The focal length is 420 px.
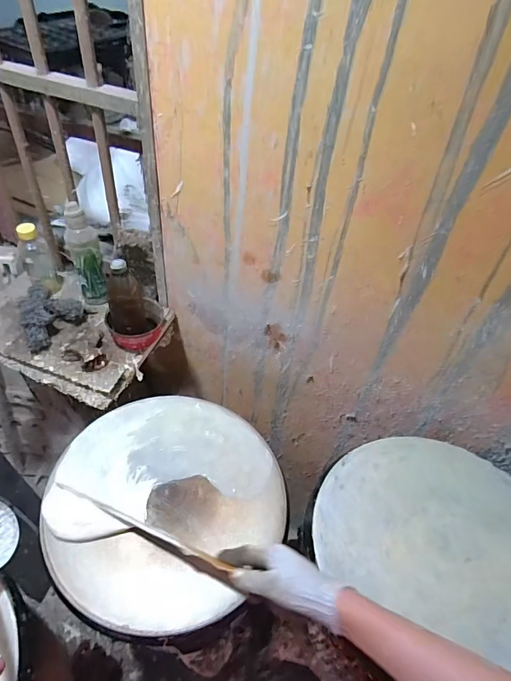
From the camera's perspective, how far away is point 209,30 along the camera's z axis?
62.8cm

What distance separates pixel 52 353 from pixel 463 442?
0.930 m

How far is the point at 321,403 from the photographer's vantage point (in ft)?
3.417

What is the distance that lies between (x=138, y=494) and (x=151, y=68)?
681 millimetres

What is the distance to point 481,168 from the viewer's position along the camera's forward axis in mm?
599

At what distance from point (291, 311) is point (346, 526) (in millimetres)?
431

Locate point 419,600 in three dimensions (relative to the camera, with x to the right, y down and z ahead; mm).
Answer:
(226, 362, 573)

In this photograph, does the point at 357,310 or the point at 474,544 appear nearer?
the point at 474,544

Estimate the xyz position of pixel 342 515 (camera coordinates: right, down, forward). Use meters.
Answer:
(0.143, 0.294, 0.690)

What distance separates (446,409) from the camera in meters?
0.904

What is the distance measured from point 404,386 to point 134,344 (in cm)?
59.0

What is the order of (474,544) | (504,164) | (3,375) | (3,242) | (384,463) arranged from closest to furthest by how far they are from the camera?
1. (504,164)
2. (474,544)
3. (384,463)
4. (3,242)
5. (3,375)

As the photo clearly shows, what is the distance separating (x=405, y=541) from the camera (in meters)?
0.660

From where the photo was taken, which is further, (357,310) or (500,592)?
(357,310)

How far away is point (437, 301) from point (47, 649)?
0.900 m

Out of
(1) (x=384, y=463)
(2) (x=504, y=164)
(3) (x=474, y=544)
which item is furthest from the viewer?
(1) (x=384, y=463)

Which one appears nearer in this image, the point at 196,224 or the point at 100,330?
the point at 196,224

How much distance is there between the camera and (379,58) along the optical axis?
0.569 m

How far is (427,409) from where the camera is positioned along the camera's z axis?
3.034ft

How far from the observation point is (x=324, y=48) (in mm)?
586

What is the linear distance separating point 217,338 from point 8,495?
27.87 inches

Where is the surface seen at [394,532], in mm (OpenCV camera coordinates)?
(223, 312, 672)

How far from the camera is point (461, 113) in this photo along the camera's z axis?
570 millimetres
